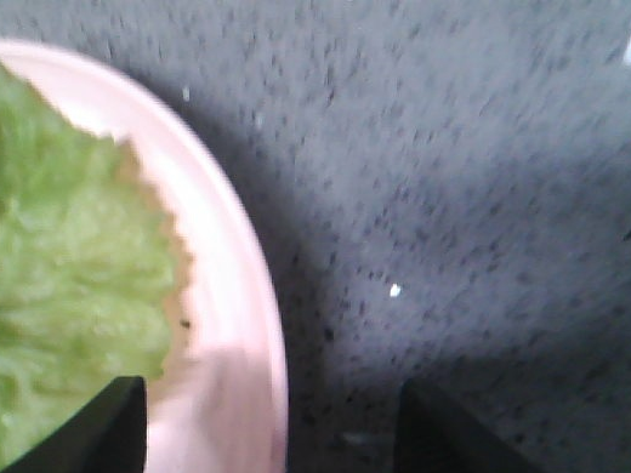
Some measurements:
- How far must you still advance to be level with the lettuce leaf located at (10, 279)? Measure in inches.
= 1.7
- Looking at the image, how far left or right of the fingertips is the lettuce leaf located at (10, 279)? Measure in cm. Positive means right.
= -6.7
